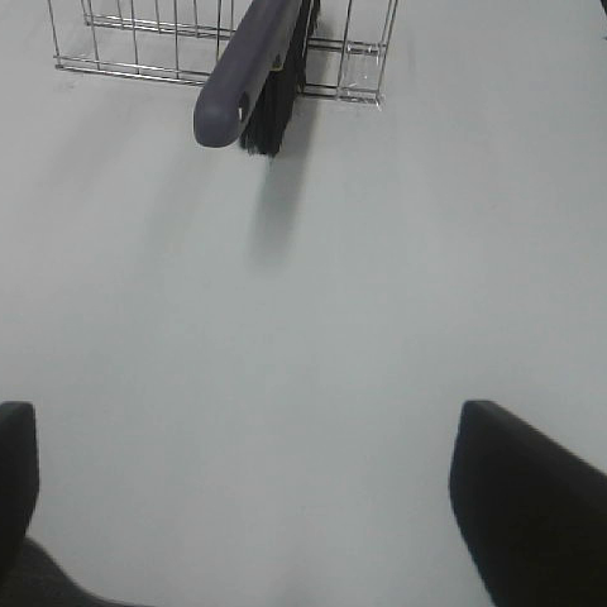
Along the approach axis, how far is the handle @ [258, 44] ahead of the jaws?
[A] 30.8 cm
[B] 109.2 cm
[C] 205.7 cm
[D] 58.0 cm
[A] 30.8 cm
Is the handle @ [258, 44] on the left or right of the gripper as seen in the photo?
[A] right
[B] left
[A] right
